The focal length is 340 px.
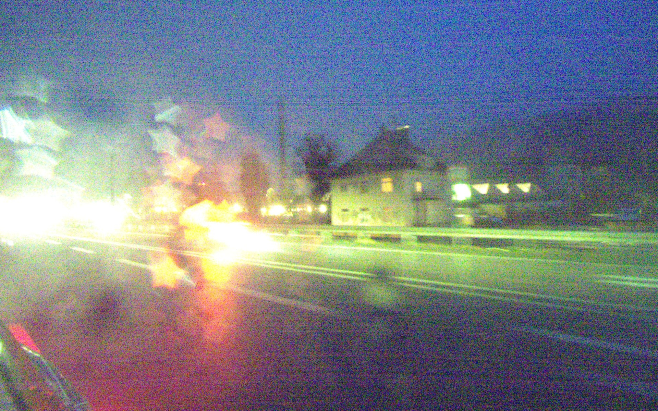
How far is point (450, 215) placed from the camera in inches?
1917

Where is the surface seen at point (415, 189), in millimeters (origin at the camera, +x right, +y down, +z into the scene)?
(11360, -1772, 42257)

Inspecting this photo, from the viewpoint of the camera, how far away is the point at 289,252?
12.1 m

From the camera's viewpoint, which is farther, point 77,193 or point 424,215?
point 77,193

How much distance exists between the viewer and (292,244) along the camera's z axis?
637 inches

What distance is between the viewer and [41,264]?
33.9 ft

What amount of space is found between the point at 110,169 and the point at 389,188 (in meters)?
39.8

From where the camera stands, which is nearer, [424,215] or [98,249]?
[98,249]

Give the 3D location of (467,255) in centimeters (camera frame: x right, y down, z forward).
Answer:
(460, 159, 1098)

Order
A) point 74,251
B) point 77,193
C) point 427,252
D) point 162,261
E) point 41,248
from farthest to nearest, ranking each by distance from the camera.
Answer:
point 77,193
point 41,248
point 74,251
point 427,252
point 162,261

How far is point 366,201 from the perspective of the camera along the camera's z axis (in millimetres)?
44520

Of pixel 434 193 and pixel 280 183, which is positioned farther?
pixel 434 193

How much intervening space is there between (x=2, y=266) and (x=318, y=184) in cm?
5903

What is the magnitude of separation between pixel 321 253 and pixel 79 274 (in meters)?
6.85

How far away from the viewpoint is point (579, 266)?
8388mm

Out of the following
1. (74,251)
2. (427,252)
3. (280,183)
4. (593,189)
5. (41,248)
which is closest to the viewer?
(427,252)

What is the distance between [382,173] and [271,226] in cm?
2649

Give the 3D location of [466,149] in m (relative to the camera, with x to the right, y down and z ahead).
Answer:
(5.02, -1.88, 12.01)

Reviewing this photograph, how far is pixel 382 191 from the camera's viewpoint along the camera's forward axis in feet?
141

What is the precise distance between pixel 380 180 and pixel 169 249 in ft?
106

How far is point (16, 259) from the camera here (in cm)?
1162

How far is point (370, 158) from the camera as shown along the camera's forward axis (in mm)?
45917

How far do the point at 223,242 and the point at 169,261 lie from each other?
117 inches
